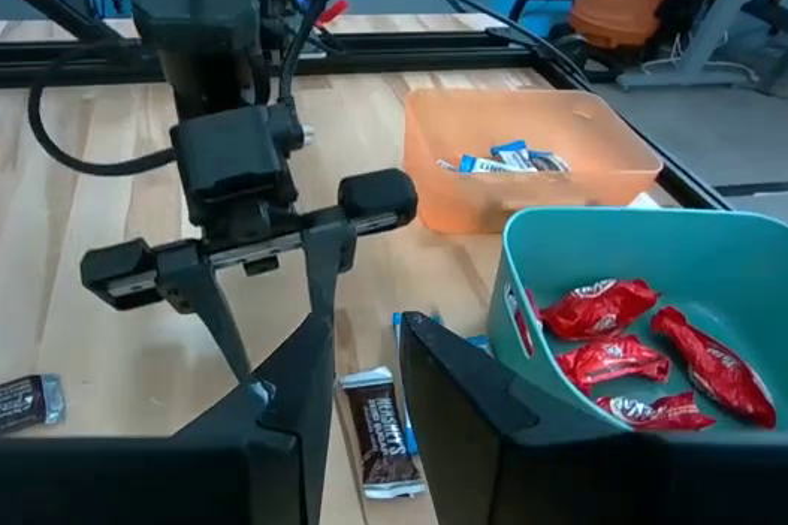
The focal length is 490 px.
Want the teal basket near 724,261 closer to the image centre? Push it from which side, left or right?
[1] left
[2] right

[2]

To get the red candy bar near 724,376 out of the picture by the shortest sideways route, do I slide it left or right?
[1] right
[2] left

[1]

